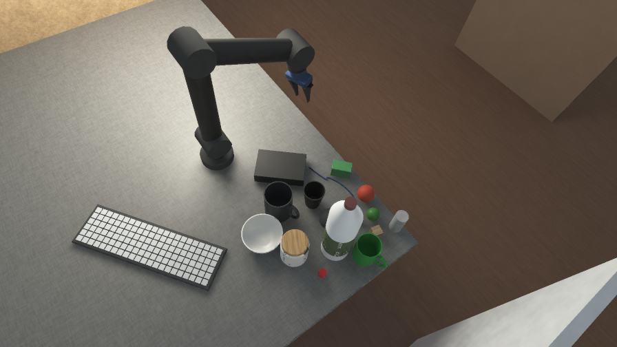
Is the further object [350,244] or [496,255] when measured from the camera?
[496,255]

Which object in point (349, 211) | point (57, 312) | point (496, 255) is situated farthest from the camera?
point (496, 255)

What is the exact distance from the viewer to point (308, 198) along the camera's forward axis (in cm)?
113.6

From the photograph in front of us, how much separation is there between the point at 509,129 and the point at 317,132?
4.829 feet

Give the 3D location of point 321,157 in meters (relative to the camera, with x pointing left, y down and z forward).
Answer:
(-0.045, -0.057, 1.314)

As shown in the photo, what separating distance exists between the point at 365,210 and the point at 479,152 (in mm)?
1244

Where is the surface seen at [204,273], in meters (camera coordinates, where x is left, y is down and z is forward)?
(0.297, 0.286, 1.068)

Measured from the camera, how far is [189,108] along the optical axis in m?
1.388

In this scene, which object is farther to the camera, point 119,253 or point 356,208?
point 119,253

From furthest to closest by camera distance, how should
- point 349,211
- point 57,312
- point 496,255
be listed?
point 496,255
point 57,312
point 349,211

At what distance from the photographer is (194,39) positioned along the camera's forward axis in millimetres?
864

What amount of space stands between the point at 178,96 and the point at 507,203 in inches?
67.35

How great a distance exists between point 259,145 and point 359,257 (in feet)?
1.724

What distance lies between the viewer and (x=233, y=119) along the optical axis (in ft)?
4.510

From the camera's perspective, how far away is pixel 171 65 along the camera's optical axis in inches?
58.81

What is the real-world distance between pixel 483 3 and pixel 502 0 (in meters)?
0.122

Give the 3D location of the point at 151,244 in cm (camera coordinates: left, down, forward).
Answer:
(46.3, 20.8, 110.2)

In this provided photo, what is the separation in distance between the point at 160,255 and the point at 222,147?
37.1 centimetres

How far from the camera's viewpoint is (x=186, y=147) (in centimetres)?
130.0

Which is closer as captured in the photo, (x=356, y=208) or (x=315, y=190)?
(x=356, y=208)

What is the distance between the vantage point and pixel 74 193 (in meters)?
1.186

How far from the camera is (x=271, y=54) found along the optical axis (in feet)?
3.334

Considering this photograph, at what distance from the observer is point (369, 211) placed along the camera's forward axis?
1.177 meters
